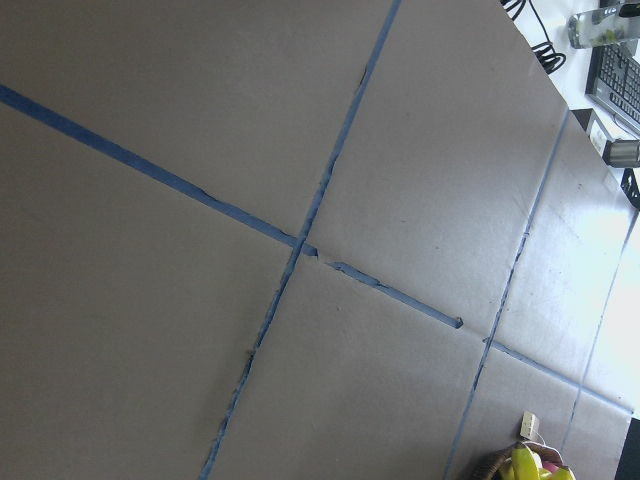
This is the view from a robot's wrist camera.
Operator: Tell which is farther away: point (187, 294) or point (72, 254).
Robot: point (187, 294)
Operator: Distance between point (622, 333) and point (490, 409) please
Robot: 54.8 cm
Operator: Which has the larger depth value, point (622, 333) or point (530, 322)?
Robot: point (622, 333)
